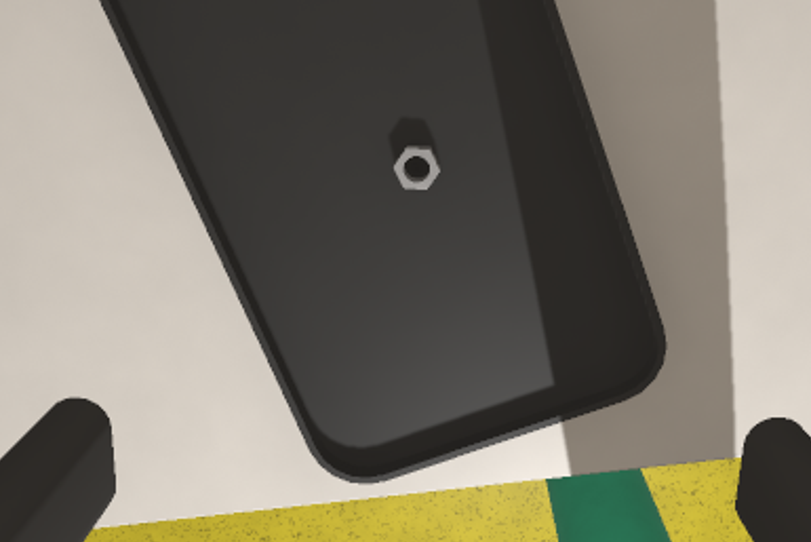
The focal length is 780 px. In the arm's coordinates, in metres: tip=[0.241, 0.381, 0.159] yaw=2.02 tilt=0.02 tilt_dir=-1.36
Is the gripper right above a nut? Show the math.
Nut: at (422, 180)
Spot straight below the gripper: (444, 181)
Offset right in the image ~ -0.010 m
Offset up in the image ~ 0.002 m
Image right, in the arm's axes = (cos(yaw), sin(yaw)) = (cos(2.02), sin(2.02)) = (-0.434, 0.901)
Image up, in the arm's axes = (-sin(yaw), cos(yaw)) = (-0.901, -0.434)
Move = offset right * image right + offset up * image up = -0.010 * (-0.434, 0.901) + 0.002 * (-0.901, -0.434) = (0.003, -0.010) m
New position = tip + move = (0.241, 0.381) + (0.003, -0.010) = (0.244, 0.371) m
Length of the move = sqrt(0.003**2 + (-0.010)**2) = 0.010 m
Lined up (within 0.02 m)? 0.010 < 0.02, so yes
